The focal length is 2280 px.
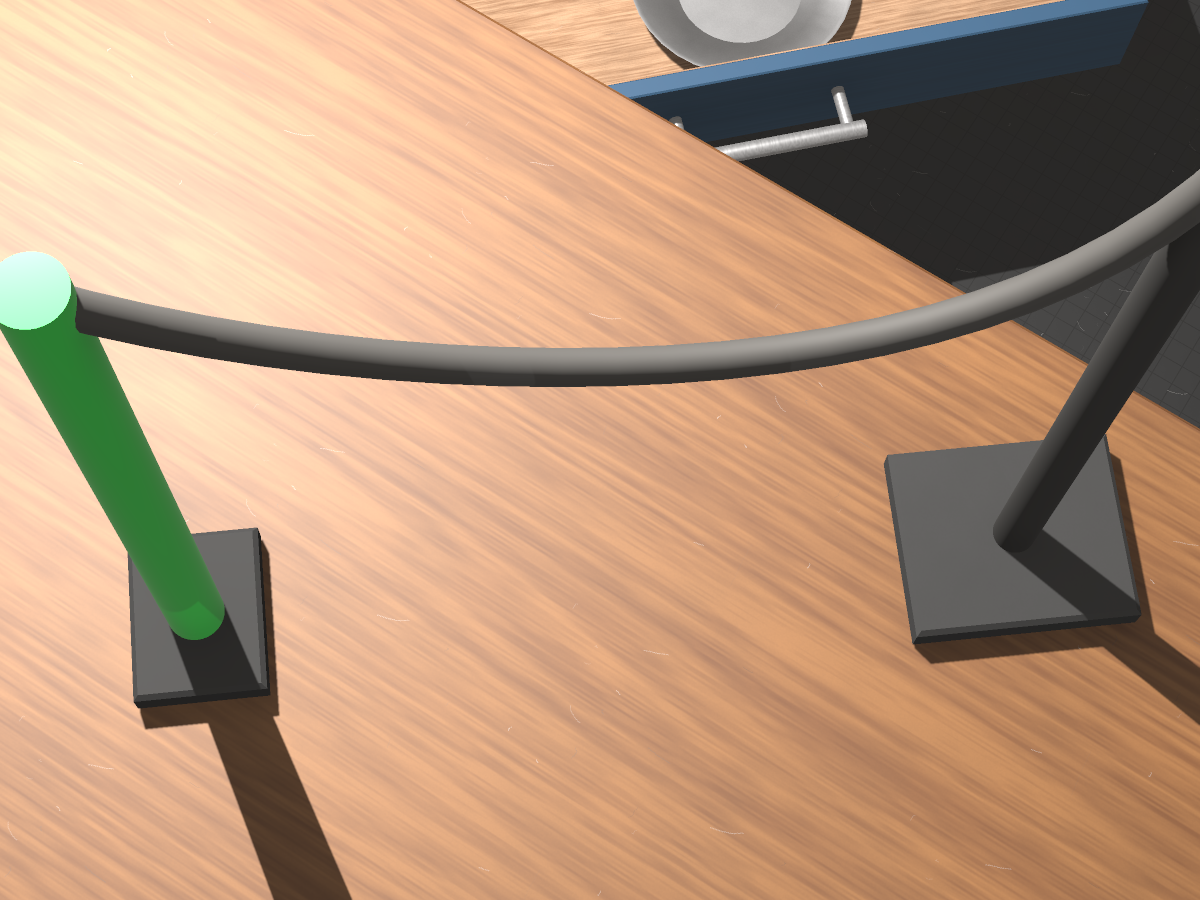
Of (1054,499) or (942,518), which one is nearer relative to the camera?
(1054,499)

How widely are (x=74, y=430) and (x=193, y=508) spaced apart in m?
0.26

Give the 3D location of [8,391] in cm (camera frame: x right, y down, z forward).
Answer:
(-24.5, -2.4, 94.7)

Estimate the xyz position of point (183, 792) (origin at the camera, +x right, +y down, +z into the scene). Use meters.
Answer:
(-0.163, 0.134, 0.891)

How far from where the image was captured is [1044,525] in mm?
895

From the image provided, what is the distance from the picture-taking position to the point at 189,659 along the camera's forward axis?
0.89m

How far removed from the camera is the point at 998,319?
688mm

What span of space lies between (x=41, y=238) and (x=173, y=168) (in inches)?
2.50

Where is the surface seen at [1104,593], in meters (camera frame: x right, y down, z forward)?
(0.202, 0.057, 0.912)

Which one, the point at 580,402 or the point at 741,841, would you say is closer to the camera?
the point at 741,841

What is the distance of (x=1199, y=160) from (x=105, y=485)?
1167mm

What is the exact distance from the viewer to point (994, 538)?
3.014ft

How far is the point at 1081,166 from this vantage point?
5.555 ft

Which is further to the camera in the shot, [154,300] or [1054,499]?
[154,300]

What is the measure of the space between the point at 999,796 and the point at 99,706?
0.36 m

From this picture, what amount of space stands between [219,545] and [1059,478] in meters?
0.33

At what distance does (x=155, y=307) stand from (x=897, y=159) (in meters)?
1.12

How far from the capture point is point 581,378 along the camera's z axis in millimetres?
698

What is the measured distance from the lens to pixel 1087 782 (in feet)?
2.96

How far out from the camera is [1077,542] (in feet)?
3.02

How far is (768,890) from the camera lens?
2.898ft
